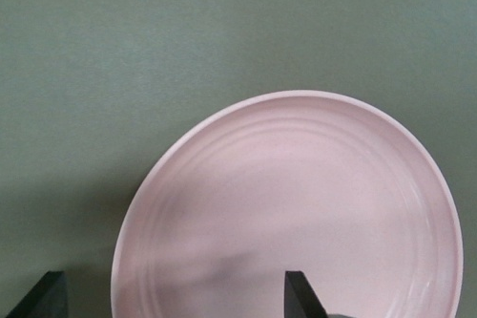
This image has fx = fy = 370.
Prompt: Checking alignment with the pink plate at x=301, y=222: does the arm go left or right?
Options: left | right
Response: right

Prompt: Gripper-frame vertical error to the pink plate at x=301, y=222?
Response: 1.0 cm up

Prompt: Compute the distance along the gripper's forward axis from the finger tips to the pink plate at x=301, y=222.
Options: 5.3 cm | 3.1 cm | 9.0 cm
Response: 5.3 cm

